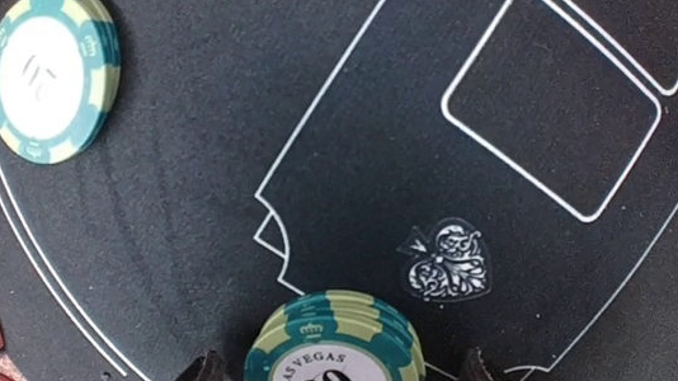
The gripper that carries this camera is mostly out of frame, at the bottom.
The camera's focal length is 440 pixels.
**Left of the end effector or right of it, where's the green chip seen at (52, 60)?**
My answer: left.

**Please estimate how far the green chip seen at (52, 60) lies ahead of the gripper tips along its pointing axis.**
Approx. 0.019 m.

